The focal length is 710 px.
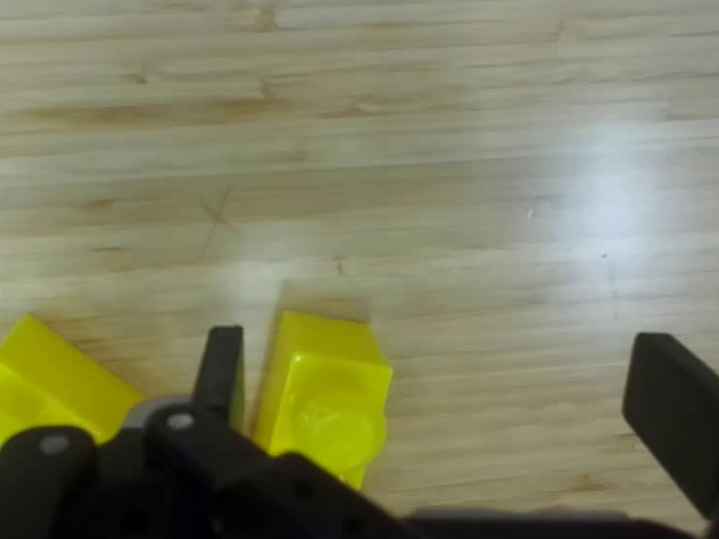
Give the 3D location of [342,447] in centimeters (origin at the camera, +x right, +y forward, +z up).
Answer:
(-0.5, 20.0, -5.0)

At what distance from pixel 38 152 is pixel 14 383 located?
0.233 feet

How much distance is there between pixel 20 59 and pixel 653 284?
223 mm

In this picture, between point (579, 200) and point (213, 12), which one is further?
point (579, 200)

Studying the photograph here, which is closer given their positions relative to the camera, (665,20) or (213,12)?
(213,12)

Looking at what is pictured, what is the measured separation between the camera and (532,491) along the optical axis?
0.276 metres

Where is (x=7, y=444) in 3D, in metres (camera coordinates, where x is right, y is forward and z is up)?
(-0.054, 0.104, -0.027)

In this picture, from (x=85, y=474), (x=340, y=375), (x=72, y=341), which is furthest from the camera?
(x=72, y=341)

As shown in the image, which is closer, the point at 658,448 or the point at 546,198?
the point at 658,448

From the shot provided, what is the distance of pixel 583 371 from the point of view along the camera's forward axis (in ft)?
0.870

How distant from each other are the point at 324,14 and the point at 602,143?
0.332ft

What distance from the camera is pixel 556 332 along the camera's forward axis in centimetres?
25.9

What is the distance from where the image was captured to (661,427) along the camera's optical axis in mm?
151

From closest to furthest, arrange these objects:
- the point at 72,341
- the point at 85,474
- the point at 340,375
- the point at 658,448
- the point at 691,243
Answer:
the point at 85,474
the point at 658,448
the point at 340,375
the point at 72,341
the point at 691,243

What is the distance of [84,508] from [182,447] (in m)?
0.016

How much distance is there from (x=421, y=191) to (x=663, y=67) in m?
0.088

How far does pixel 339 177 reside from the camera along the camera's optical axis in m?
0.232

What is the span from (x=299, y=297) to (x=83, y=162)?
8.3 cm

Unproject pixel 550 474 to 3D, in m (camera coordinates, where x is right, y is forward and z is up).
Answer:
(0.072, 0.276, -0.078)

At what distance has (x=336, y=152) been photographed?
0.229 m

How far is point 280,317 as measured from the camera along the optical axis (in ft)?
0.795

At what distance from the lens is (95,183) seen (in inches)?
8.64

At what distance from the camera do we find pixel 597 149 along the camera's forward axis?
242mm
